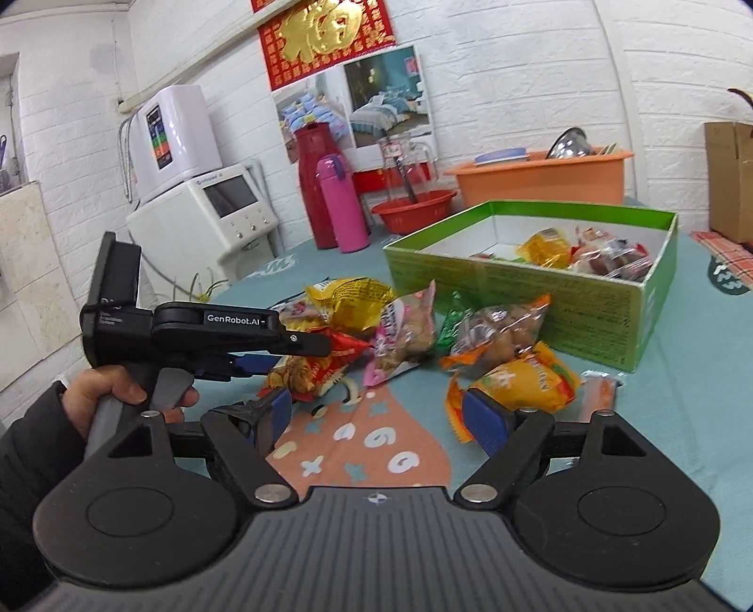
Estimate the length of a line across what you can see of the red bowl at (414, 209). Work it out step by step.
Real size ~ 14.6 cm
Edges: (382, 220), (452, 205)
Size in pixels = sqrt((452 - 382)**2 + (220 - 205)**2) = 72 px
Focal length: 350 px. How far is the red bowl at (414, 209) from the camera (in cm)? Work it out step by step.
Depth = focal length * real size / size in pixels = 350 * 14.6 / 72 = 71.0 cm
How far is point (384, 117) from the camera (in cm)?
71.5
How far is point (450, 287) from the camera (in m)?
0.322
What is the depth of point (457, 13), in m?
0.553
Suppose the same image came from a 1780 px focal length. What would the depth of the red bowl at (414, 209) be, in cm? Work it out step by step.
Depth = focal length * real size / size in pixels = 1780 * 14.6 / 72 = 360.9 cm
